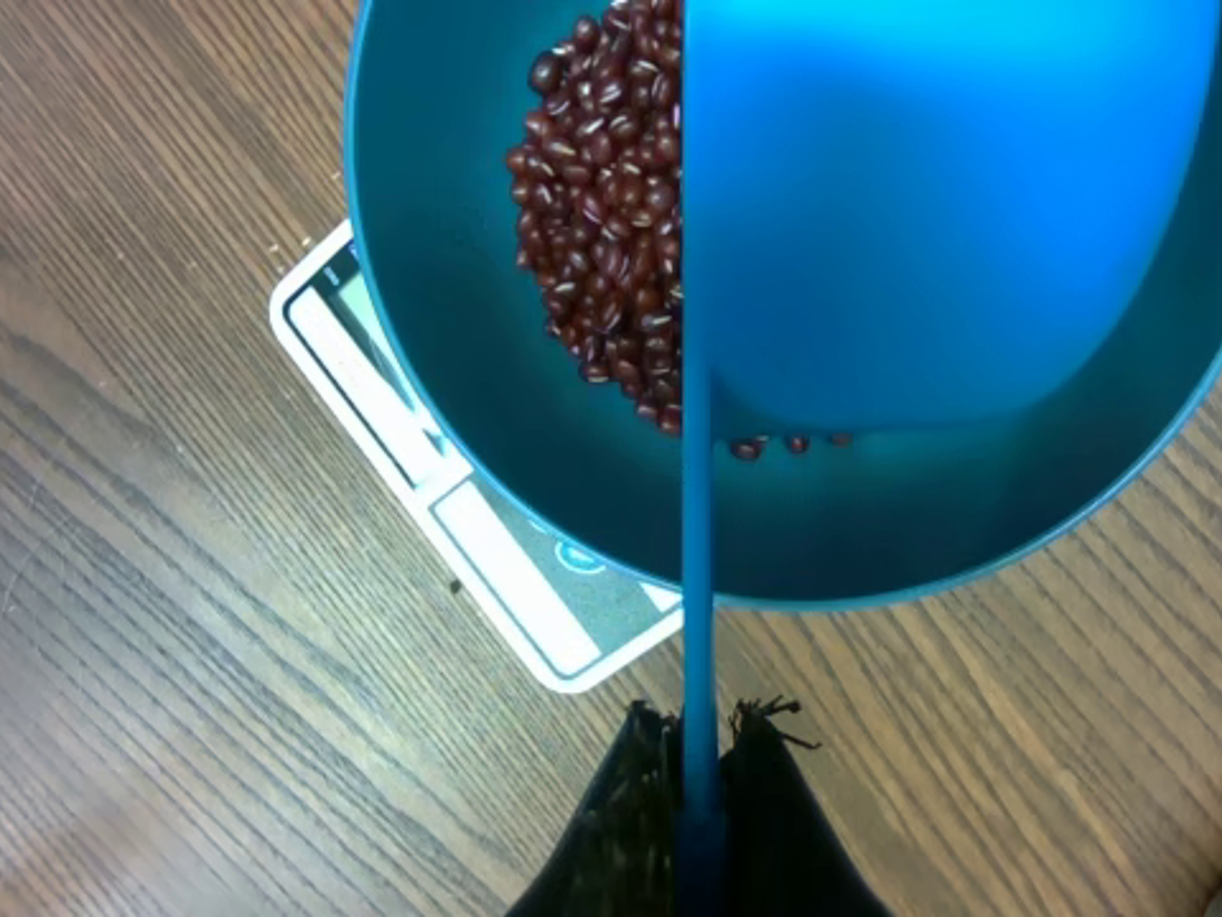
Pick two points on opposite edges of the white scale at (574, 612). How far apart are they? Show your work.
Physical size ≈ 15.2 cm
Edges: (287, 275), (628, 660)
Size in pixels = √((628 − 287)² + (660 − 275)²) = 514 px
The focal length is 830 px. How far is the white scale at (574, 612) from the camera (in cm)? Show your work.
Distance from the camera = focal length × physical size ÷ size in pixels = 830 × 15.2 ÷ 514 = 24.5 cm
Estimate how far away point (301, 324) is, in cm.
24.3
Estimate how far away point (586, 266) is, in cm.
19.3
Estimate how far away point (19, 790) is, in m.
0.283
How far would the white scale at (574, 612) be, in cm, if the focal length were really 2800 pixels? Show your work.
Distance from the camera = focal length × physical size ÷ size in pixels = 2800 × 15.2 ÷ 514 = 82.8 cm
